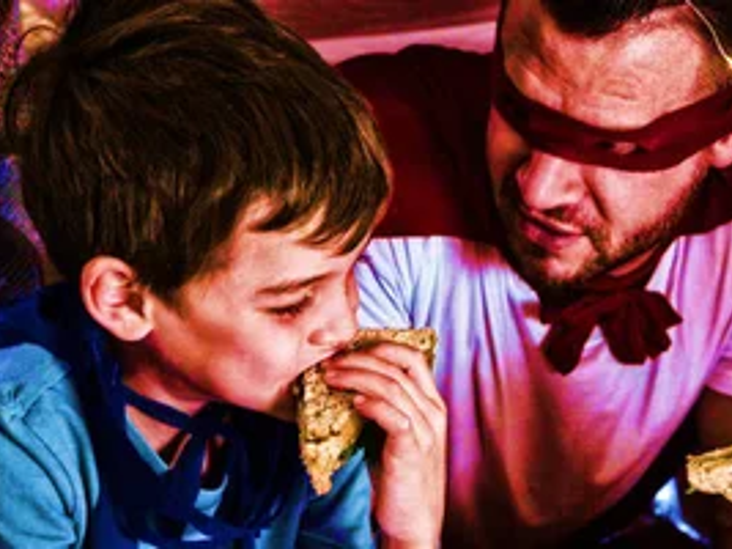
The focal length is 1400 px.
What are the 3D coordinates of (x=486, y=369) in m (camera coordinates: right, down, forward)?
(0.10, 0.08, 1.17)

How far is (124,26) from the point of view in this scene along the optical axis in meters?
1.04

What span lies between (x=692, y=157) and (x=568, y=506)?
0.34 metres

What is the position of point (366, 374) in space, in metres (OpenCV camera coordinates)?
(0.00, 0.08, 1.09)

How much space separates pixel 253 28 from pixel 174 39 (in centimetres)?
7

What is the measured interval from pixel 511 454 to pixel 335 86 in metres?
0.36

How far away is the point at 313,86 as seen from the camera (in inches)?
41.1

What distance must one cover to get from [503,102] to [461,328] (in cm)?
20

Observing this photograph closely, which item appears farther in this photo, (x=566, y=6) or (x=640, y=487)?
(x=640, y=487)

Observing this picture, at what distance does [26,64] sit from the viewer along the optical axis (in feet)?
3.59

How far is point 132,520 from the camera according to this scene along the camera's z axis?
3.80ft

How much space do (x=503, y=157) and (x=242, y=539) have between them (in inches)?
15.4

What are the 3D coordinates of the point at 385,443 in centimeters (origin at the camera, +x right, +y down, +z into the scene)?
(2, 13, 112)

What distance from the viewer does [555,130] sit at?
3.40 ft

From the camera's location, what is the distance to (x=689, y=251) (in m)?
1.12

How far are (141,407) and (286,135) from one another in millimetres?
272

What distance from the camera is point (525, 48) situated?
1.05m

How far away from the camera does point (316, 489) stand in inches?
44.1

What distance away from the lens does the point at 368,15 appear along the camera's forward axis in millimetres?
1135
